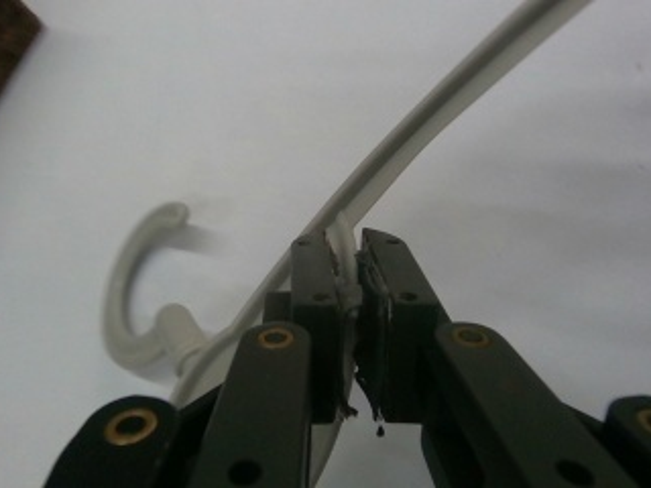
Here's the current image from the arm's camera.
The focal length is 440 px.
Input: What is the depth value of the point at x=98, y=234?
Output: around 19.7 centimetres
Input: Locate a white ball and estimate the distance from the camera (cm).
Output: white ball not found
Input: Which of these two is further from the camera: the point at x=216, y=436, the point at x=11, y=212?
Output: the point at x=11, y=212
